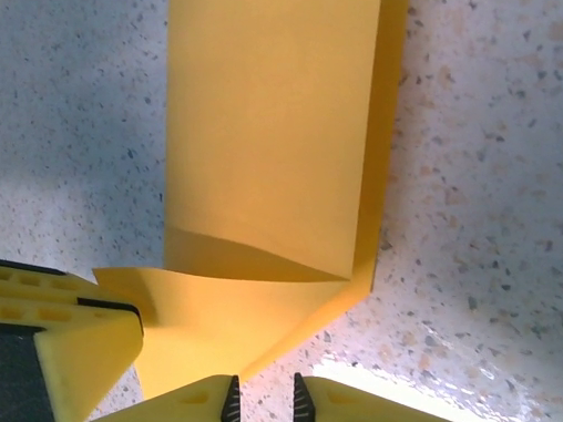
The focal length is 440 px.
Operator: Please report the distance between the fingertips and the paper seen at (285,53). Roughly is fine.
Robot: The paper seen at (285,53) sits 10cm from the gripper's fingertips.
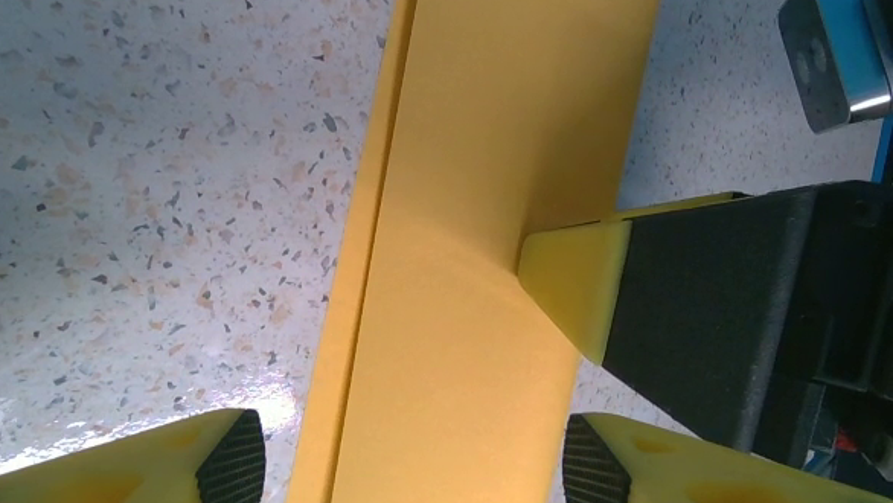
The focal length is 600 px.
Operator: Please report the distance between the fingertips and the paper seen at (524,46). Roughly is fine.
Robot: The paper seen at (524,46) sits 13cm from the gripper's fingertips.
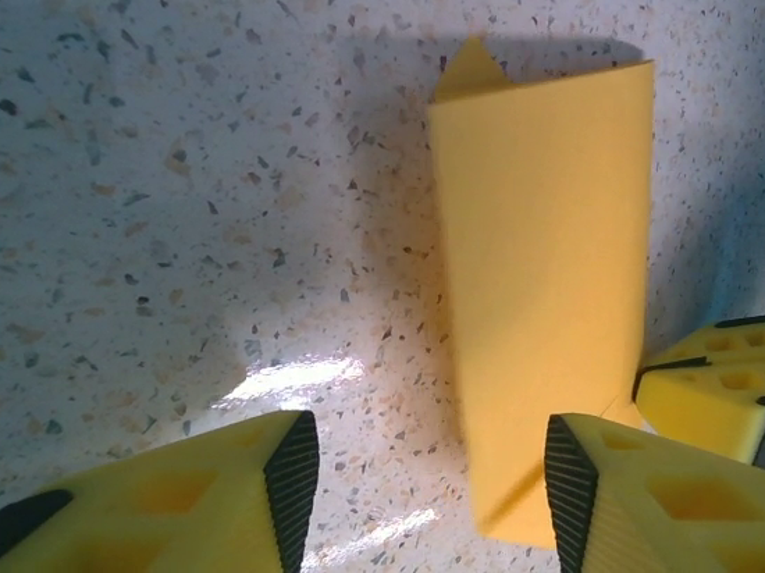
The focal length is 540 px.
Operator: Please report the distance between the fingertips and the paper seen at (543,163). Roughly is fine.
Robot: The paper seen at (543,163) sits 7cm from the gripper's fingertips.
